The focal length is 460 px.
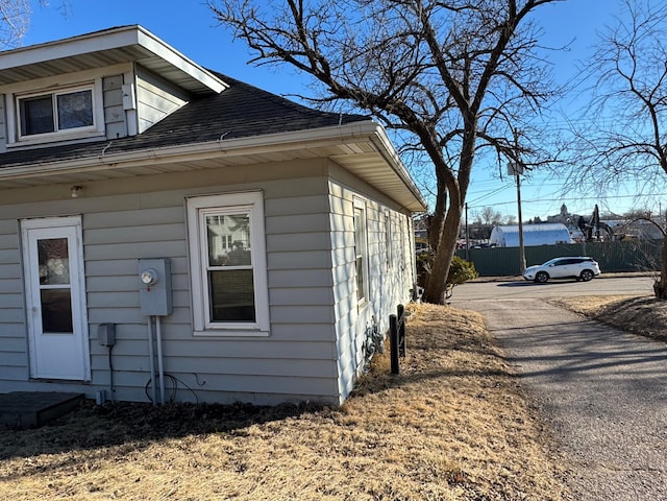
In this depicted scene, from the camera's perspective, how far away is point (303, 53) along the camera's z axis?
1161 cm

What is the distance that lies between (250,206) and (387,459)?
9.22 ft

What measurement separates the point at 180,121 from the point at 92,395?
3.48 meters

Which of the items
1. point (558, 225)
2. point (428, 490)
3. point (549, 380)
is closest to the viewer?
point (428, 490)

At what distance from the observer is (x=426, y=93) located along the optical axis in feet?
46.7

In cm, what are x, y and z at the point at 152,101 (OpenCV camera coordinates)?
(-235, -193, 595)

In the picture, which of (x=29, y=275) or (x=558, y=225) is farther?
(x=558, y=225)

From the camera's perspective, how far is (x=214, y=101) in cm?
643

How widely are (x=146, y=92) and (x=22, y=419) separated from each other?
157 inches

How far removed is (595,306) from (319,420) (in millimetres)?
11584

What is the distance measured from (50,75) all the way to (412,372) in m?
6.17

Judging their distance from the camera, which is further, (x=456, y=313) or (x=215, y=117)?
(x=456, y=313)

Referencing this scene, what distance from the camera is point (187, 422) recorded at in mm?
4590

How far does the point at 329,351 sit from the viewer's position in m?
4.69

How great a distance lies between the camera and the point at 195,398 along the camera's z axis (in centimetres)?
511

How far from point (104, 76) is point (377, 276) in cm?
506

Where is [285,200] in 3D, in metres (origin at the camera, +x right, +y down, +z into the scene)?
(-0.51, -0.52, 4.77)

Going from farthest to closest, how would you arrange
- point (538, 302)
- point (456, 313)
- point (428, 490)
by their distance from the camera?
point (538, 302), point (456, 313), point (428, 490)

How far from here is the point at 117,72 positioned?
5742 millimetres

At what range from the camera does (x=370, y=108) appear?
478 inches

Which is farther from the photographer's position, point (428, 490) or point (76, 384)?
point (76, 384)

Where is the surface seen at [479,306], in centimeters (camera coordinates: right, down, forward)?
(493, 188, 1541)

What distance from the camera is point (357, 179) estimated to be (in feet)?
21.4
